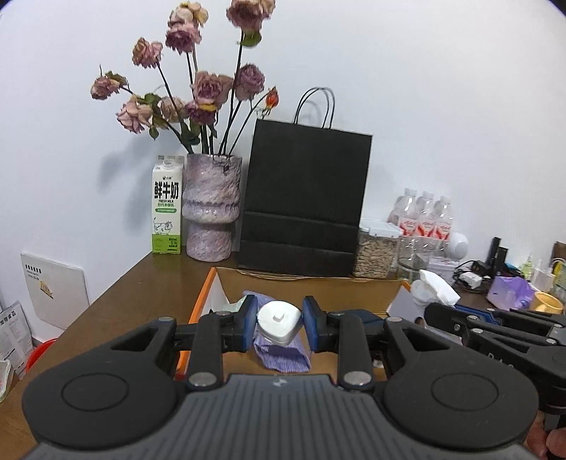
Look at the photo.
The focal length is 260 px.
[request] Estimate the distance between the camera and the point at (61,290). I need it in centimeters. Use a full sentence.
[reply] In camera coordinates, the point at (61,290) has a depth of 75cm.
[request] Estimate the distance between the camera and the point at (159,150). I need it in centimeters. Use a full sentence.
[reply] In camera coordinates, the point at (159,150) has a depth of 63cm.
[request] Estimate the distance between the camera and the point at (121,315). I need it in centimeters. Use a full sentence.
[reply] In camera coordinates, the point at (121,315) has a depth of 35cm.
